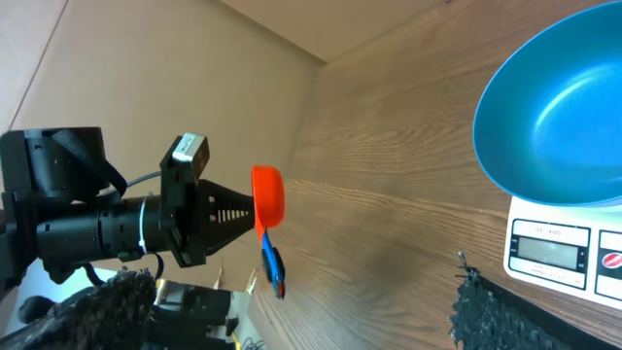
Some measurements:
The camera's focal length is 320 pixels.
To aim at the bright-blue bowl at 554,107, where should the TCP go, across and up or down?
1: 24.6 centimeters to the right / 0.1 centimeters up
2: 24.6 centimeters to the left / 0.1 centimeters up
1
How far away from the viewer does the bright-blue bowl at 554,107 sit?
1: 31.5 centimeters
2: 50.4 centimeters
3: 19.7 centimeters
1
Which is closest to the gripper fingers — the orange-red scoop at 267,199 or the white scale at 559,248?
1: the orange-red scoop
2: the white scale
1
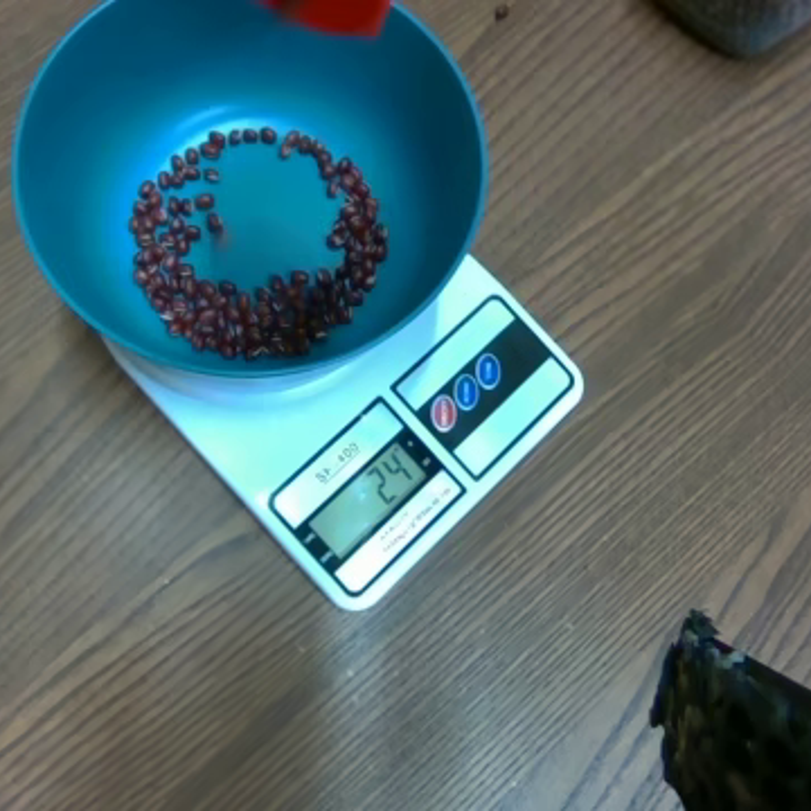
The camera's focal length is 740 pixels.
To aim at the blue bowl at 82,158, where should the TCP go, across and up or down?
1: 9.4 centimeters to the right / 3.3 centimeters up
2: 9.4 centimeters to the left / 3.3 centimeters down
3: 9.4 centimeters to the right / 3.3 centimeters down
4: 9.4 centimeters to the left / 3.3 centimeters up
4
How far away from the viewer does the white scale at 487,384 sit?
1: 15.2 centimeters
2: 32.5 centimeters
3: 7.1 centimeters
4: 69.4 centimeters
2
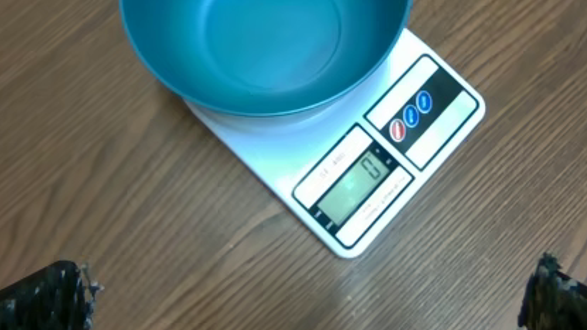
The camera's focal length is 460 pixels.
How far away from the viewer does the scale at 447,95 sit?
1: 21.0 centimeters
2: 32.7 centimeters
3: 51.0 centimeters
2
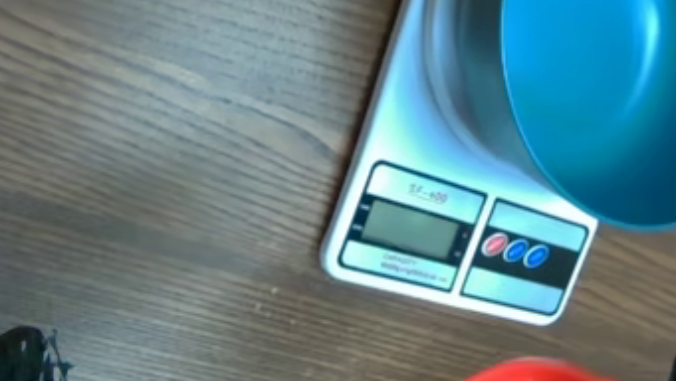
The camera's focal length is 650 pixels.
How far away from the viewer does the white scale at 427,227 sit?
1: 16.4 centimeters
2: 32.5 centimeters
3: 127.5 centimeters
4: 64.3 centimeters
2
